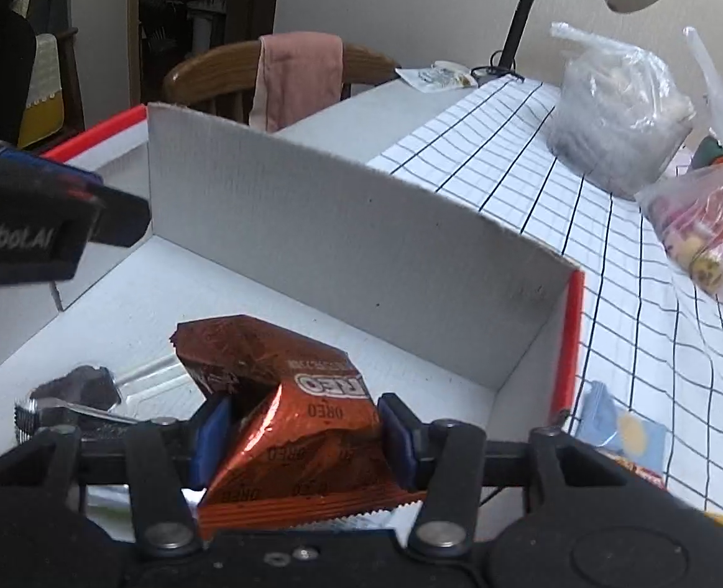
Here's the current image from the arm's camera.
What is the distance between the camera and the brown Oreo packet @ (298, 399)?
116 mm
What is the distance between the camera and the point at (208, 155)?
268 mm
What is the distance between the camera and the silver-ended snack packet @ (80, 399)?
208 mm
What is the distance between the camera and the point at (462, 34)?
895 mm
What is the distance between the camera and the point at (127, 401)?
230 mm
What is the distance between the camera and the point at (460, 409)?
273 mm
